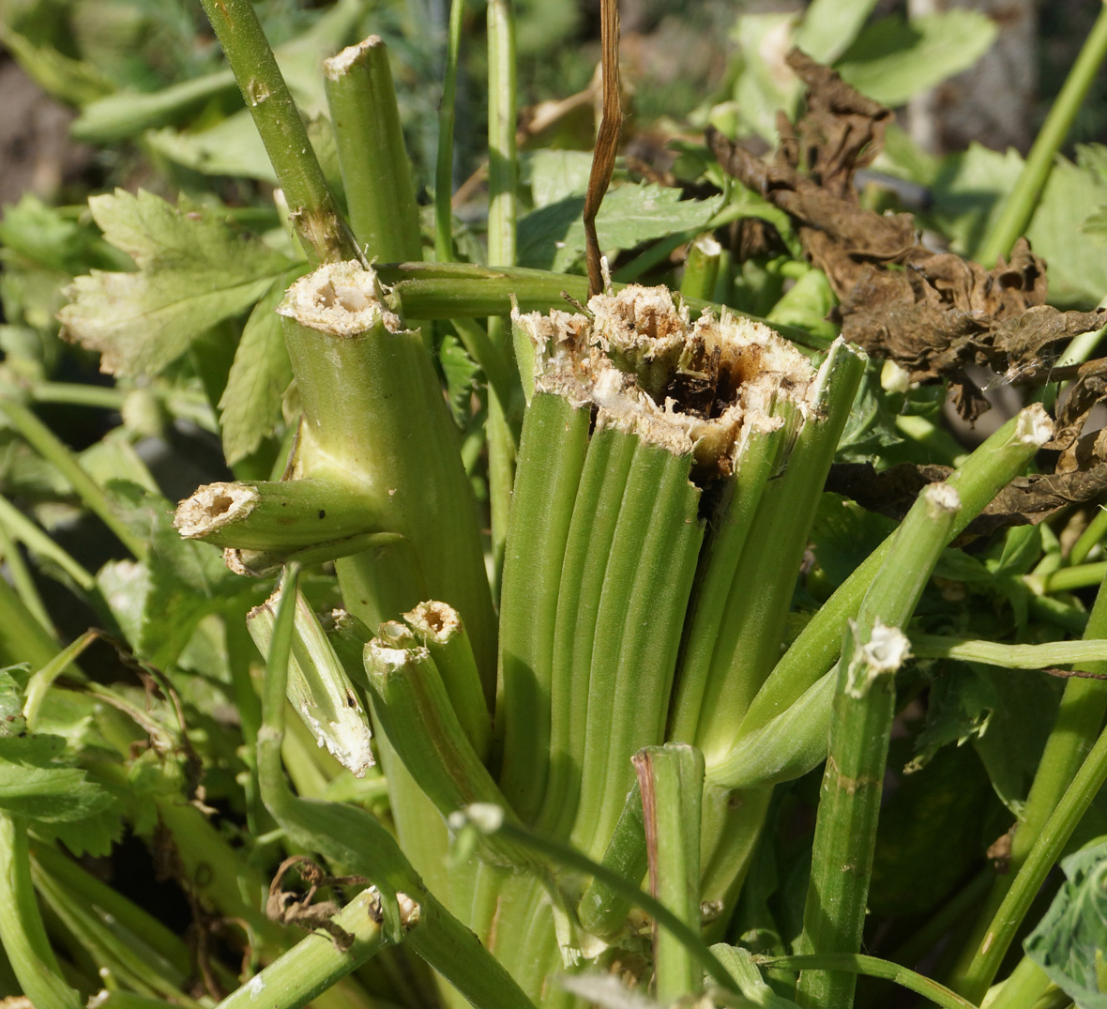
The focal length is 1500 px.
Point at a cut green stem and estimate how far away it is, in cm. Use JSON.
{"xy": [536, 592], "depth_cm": 30.0}
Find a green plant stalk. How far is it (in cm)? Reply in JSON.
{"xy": [508, 286], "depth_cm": 31.3}
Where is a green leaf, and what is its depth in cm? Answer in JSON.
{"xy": [163, 282], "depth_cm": 35.9}
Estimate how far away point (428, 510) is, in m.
0.31
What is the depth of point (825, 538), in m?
0.35
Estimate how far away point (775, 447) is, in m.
0.28
